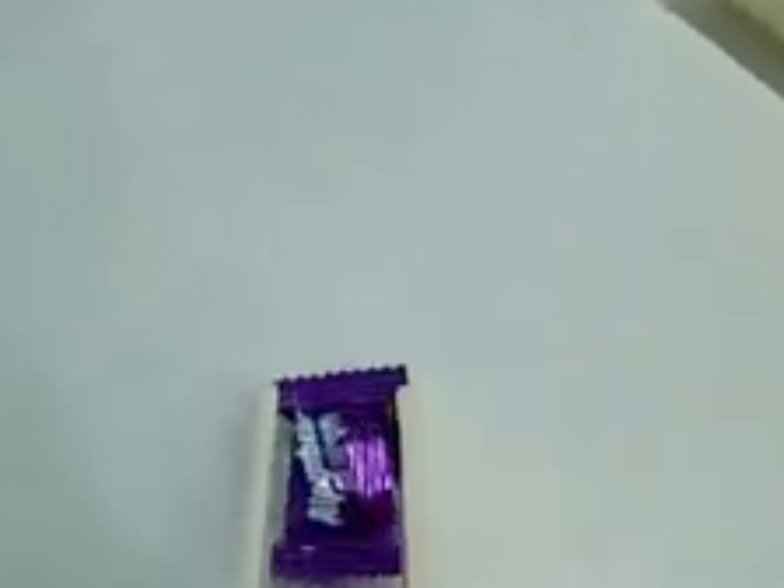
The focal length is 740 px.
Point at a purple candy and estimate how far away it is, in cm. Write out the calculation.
Position in the image: (344, 442)
Edges: (286, 474), (398, 476)
Span in pixels = sqrt((398 - 286)^2 + (476 - 474)^2) = 112 px
Physical span ≈ 2.0 cm
Depth = focal length * physical span / span in pixels = 740 * 2.0 / 112 = 13.2 cm
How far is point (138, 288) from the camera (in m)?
0.18
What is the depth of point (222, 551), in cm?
14.3
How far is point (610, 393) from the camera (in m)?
0.15
